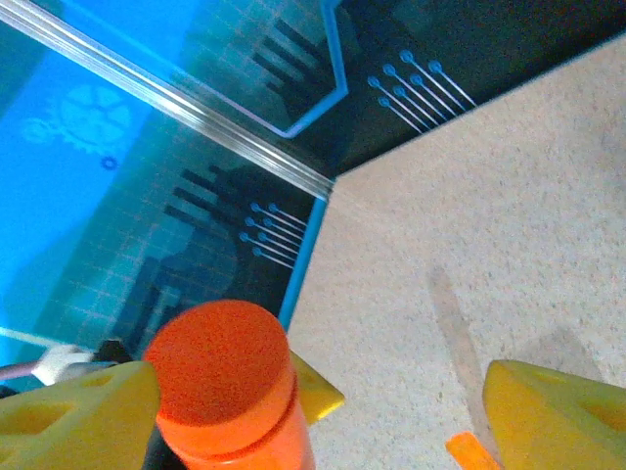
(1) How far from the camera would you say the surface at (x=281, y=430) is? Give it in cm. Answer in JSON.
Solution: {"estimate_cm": 13}
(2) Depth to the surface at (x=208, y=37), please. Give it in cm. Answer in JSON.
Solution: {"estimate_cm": 63}
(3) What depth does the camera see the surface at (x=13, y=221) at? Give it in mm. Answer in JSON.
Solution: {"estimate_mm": 628}
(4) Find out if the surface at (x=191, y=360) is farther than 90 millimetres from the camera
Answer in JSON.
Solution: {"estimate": true}
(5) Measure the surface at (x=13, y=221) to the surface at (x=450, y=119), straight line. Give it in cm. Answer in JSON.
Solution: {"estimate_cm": 74}
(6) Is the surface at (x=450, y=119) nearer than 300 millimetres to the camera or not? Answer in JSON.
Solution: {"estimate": false}
